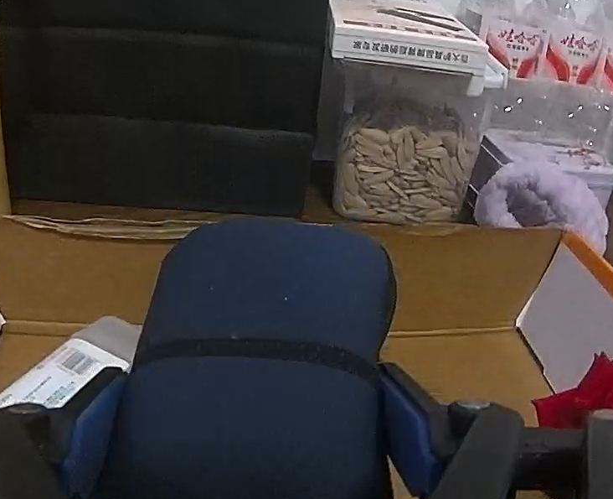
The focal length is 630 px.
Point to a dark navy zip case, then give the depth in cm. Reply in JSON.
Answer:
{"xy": [265, 335], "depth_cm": 14.4}

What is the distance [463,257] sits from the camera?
32.4 cm

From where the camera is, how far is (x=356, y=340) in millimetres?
148

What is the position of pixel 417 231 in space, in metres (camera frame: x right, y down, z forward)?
(0.056, -0.009, 0.311)

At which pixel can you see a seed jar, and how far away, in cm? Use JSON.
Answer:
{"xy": [407, 158], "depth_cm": 43.3}

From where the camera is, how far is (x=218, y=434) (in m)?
0.124

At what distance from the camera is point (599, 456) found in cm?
8.5

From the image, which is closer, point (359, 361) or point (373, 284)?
point (359, 361)

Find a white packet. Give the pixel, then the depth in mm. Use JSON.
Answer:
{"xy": [64, 368], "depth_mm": 198}

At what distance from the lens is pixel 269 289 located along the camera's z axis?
6.20 inches

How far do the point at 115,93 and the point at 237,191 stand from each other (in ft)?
0.363

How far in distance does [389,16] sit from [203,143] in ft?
0.509

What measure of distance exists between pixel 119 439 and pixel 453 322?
25.6 centimetres

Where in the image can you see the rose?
(612, 397)

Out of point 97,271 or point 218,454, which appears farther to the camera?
point 97,271

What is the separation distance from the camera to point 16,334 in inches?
11.66

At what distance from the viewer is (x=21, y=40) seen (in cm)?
38.3

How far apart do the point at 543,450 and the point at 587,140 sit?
0.502 metres

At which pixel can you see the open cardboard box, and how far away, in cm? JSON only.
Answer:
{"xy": [67, 268], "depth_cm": 28.8}

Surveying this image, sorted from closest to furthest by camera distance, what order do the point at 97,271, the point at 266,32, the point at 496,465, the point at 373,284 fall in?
the point at 496,465 → the point at 373,284 → the point at 97,271 → the point at 266,32

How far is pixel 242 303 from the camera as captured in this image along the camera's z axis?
0.153m

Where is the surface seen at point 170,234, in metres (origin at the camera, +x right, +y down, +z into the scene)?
(-0.064, -0.007, 0.288)
